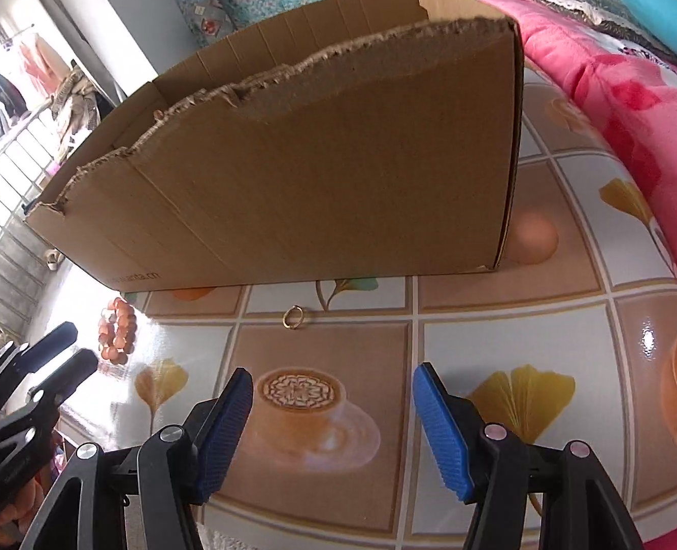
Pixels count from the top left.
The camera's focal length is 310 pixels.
Checking: how far is the point at (x=380, y=473) from my camera right now (mm)? Return JSON. Answer: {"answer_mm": 105}
what is distance of the point at (x=303, y=108) to the camera
I need it in mm. Return JSON. Answer: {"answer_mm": 81}
Is it the case that the point at (x=390, y=58) is closer to the camera than the point at (x=407, y=320)? Return JSON. Answer: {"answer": true}
Which one's nearer, the point at (x=136, y=267) or the point at (x=444, y=76)? Return JSON. Answer: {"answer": "point at (x=444, y=76)"}
What's the camera's distance to the point at (x=291, y=126) (mm)? Return JSON. Answer: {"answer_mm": 86}
Estimate the distance that separates the point at (x=407, y=320) and the point at (x=390, y=58). I need it in mm. Return JSON. Answer: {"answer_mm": 109}
